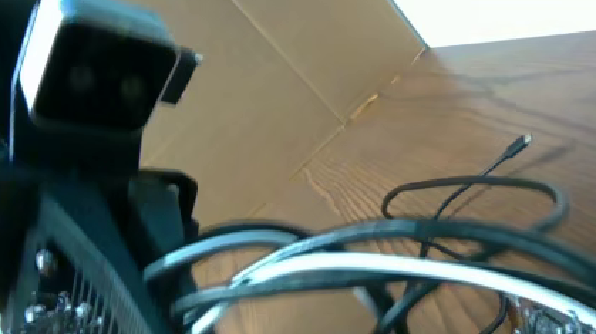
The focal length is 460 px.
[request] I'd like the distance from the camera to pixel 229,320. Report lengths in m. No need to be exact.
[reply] 0.63m.
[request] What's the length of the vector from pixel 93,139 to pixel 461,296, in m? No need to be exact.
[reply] 0.31m.
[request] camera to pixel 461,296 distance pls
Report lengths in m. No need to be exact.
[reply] 0.37m.
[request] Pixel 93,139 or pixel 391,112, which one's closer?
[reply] Pixel 93,139.
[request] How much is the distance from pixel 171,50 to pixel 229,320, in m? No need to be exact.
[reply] 0.54m.
